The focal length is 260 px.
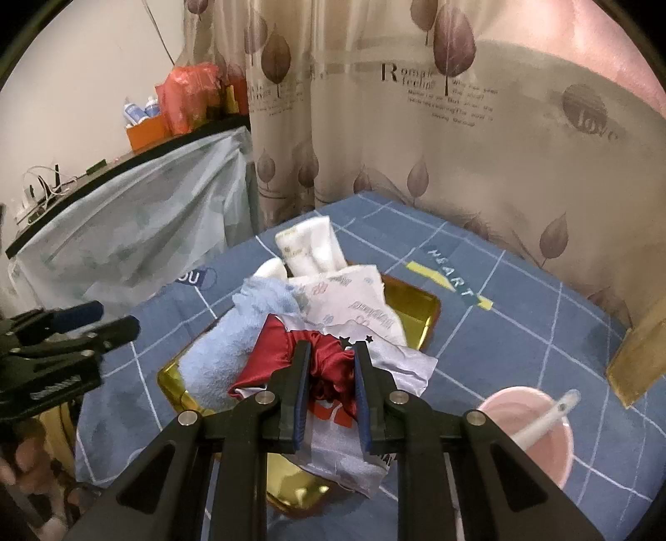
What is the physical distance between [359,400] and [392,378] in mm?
15

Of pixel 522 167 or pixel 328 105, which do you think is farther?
pixel 328 105

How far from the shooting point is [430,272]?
0.352 metres

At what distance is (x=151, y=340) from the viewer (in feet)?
0.893

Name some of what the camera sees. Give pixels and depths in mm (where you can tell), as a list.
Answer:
- pale printed cloth [366, 300]
- gold tray [421, 316]: 273 mm
- white spoon [545, 420]
- red satin cloth [333, 358]: 108 mm
- light blue towel [233, 346]: 167 mm

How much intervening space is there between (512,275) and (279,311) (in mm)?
364

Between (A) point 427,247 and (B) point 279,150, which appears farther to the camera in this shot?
(B) point 279,150

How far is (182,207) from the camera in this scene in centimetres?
63.1

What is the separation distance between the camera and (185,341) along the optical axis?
27.5 cm

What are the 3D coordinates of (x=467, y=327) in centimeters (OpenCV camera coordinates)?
(16.2, 5.4, 27.6)

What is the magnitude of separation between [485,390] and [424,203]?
38.2 centimetres

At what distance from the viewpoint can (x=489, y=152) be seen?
12.81 inches

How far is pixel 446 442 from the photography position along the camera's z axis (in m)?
0.062

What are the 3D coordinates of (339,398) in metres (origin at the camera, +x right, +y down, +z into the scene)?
(0.003, 0.051, 0.105)

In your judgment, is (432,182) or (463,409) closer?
(463,409)

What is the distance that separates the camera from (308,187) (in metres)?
0.733

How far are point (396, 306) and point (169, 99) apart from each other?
2.811 ft

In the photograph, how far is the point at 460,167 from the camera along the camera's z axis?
0.382 metres
